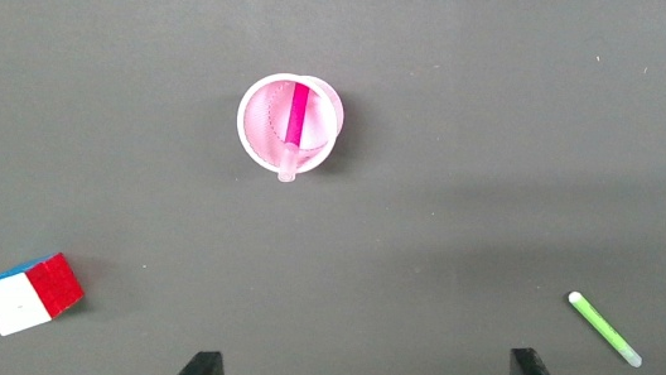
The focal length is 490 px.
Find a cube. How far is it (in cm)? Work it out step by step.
Location: (38, 289)
Edge pixels: (24, 264), (43, 322)
Size in pixels = √((43 - 24)² + (322 - 264)²) = 61 px
Real size ≈ 6.6 cm
Distance = focal length × real size / size in pixels = 490 × 6.6 / 61 = 53.0 cm
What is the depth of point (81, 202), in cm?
55.8
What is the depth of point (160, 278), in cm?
58.4
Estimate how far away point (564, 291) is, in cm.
59.3
